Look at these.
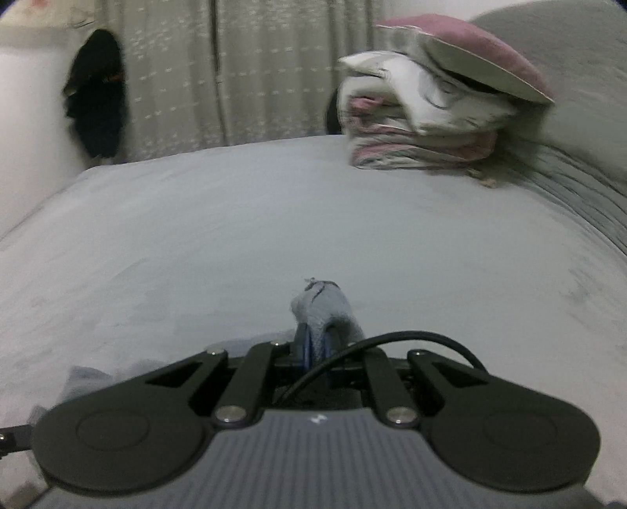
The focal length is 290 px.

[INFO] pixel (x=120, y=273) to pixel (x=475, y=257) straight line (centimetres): 57
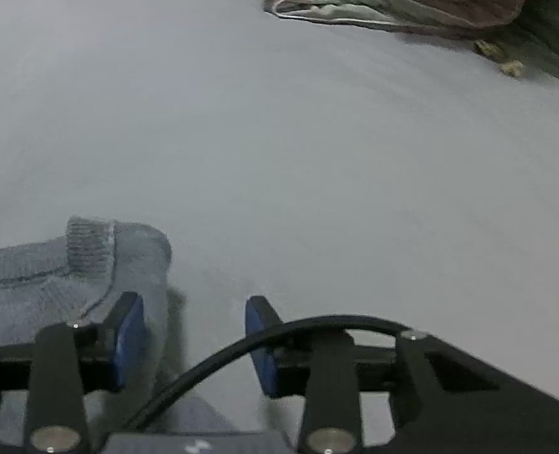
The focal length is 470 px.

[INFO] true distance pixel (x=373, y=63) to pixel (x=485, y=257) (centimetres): 35
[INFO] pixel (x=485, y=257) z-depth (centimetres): 28
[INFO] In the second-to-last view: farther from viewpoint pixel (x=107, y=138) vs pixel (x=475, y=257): pixel (x=107, y=138)
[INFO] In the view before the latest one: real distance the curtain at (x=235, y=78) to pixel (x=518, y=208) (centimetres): 228
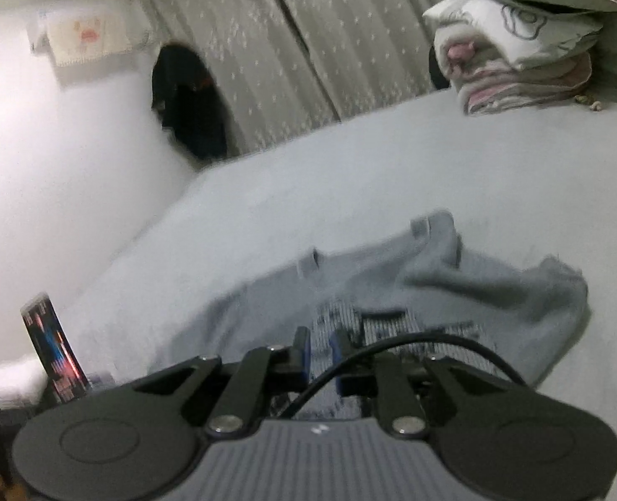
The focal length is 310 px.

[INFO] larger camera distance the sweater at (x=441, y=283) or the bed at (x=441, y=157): bed
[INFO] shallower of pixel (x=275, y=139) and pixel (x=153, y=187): pixel (x=153, y=187)
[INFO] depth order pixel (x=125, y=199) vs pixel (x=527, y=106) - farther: pixel (x=125, y=199)
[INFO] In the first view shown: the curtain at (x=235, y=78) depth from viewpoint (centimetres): 198
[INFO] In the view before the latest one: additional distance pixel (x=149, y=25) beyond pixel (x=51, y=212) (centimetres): 32
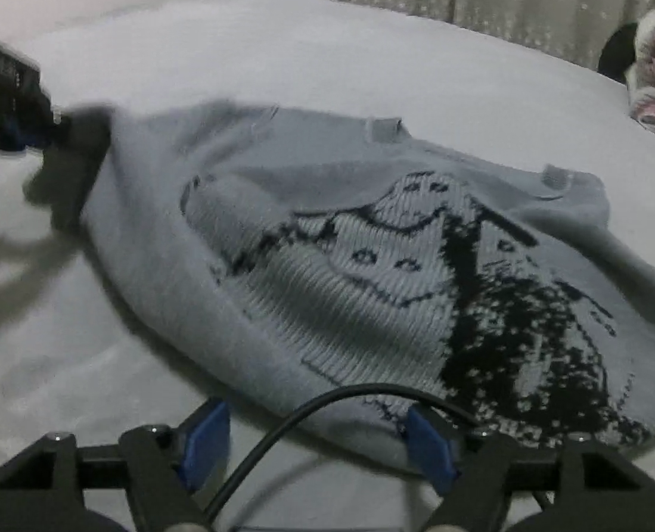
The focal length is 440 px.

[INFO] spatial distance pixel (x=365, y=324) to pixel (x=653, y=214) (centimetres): 39
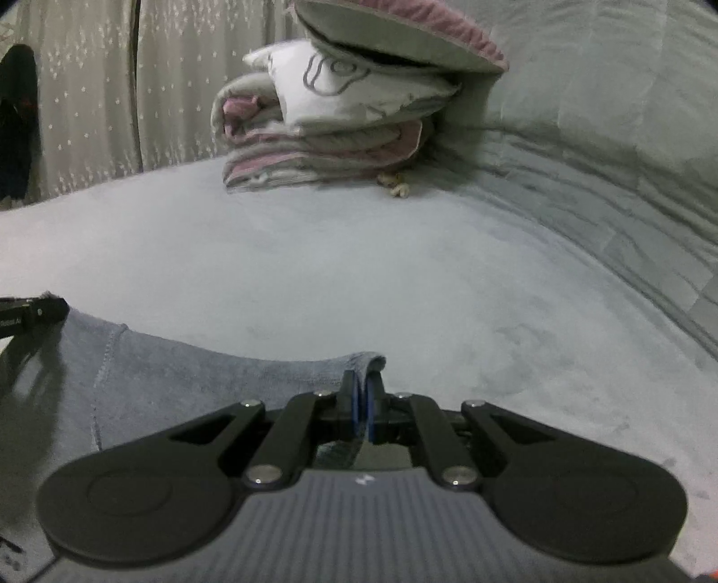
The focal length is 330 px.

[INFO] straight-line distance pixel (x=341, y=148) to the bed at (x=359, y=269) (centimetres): 45
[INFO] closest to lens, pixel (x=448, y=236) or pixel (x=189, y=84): pixel (x=448, y=236)
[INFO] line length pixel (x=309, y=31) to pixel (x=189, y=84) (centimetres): 176
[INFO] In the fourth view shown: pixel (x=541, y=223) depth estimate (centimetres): 24
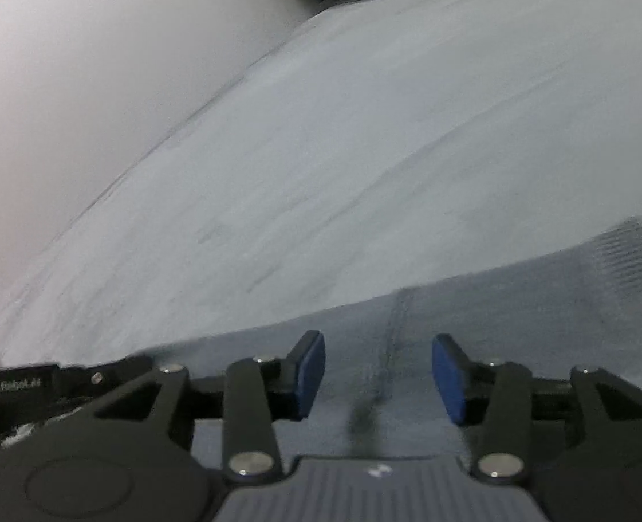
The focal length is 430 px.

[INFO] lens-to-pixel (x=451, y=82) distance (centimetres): 40
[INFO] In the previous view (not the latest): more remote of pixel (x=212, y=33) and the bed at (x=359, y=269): pixel (x=212, y=33)
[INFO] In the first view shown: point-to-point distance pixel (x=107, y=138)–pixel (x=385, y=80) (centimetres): 222
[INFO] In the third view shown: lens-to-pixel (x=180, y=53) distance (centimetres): 209
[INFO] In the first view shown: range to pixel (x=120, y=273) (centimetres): 41
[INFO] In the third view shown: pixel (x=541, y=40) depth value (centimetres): 48
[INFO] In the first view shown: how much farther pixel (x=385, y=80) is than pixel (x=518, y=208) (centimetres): 23
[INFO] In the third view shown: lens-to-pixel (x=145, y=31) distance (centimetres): 204
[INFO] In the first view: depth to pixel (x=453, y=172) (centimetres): 76
